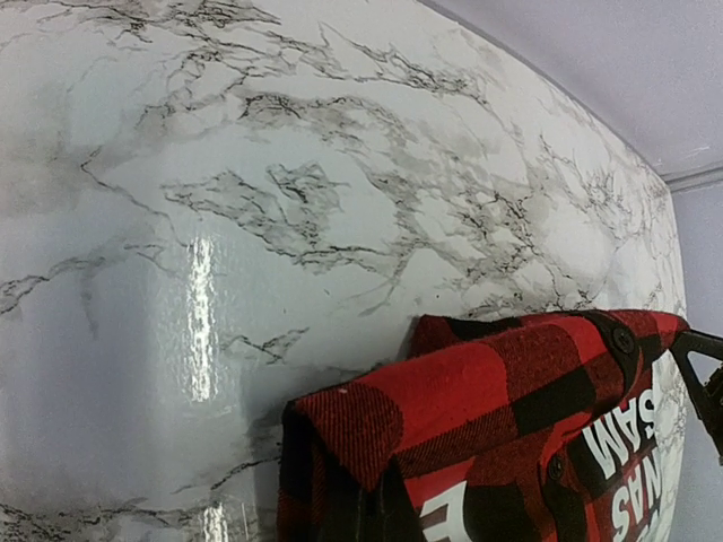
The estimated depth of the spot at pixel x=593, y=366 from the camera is 5 in.
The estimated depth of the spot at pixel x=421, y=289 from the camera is 7 in.
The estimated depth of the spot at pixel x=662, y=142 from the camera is 16 in.
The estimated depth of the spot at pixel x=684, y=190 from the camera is 20 in.
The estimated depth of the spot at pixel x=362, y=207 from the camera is 6 in.
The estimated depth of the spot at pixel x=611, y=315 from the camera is 6 in.
